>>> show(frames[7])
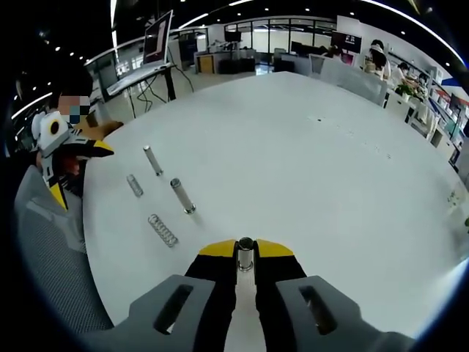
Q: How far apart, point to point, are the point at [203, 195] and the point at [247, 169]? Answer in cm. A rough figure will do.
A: Estimated: 8 centimeters.
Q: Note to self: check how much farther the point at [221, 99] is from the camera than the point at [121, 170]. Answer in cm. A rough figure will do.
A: Looks like 21 centimeters.
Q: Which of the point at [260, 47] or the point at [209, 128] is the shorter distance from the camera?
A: the point at [209, 128]
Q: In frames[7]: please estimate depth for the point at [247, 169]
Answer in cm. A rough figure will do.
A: Looks like 25 centimeters.
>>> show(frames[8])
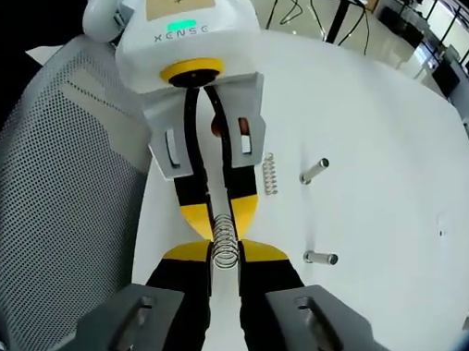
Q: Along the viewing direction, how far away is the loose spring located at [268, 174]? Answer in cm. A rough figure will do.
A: Roughly 25 centimeters from the viewpoint.
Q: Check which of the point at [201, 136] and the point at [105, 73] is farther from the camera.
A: The point at [201, 136] lies farther out.
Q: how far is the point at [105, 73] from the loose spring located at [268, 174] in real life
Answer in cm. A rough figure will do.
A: roughly 25 centimeters
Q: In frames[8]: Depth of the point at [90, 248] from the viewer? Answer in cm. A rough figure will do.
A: 17 centimeters.
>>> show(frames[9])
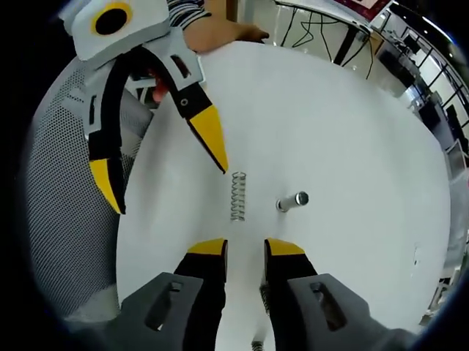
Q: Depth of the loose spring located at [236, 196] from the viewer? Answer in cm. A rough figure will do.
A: That's 17 centimeters.
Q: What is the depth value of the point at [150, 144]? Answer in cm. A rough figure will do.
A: That's 19 centimeters.
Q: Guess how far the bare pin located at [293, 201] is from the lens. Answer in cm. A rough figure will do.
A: It's roughly 12 centimeters from the lens.
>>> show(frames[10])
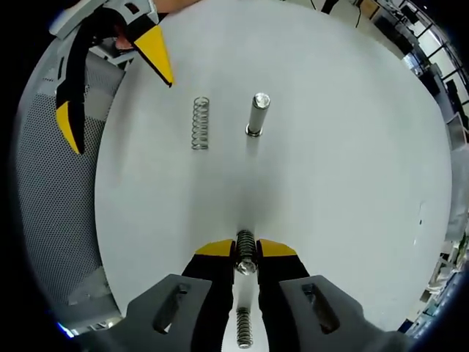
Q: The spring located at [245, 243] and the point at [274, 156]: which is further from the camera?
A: The point at [274, 156] is farther.
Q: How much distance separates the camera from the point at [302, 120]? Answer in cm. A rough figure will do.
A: It's roughly 15 centimeters from the lens.
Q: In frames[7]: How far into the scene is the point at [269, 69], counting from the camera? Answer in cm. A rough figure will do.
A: I'd say 344 centimeters.
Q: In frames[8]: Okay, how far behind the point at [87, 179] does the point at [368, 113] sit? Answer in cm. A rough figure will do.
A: Around 13 centimeters deeper.
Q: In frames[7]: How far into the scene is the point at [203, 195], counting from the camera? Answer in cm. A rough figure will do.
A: Estimated at 21 centimeters.
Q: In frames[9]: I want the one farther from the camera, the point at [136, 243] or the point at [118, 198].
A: I think the point at [136, 243].
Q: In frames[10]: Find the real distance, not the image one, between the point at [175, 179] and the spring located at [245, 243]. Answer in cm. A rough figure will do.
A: My estimate is 9 centimeters.
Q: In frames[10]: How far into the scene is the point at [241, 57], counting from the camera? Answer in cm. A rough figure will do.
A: It's roughly 15 centimeters from the lens.
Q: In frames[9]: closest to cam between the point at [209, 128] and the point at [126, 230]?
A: The point at [209, 128], I think.
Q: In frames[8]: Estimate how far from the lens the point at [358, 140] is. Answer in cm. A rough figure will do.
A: It's about 28 centimeters away.
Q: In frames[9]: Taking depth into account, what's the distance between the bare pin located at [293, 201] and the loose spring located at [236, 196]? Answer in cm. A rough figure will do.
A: 7 centimeters
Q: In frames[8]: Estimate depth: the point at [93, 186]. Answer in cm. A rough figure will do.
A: 19 centimeters from the camera.
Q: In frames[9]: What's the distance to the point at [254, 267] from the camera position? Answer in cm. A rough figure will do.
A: About 15 centimeters from the camera.
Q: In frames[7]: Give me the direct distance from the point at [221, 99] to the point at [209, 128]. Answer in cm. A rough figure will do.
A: They're about 19 centimeters apart.
